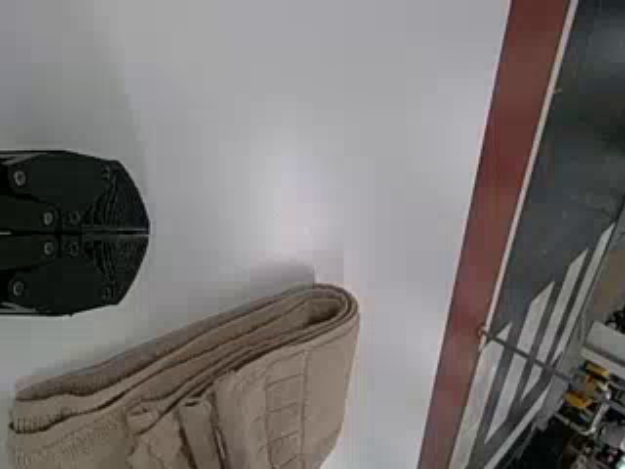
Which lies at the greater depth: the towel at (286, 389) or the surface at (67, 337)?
The towel at (286, 389) is the farther one.
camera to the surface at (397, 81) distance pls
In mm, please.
Close to 319 millimeters.
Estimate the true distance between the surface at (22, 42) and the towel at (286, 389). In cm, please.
It comes to 25.5 centimeters.
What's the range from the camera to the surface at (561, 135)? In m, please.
About 3.112 meters from the camera.
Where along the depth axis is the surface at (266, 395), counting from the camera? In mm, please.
It's about 292 millimeters away.
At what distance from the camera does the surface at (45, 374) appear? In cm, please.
21.7 centimeters or so.
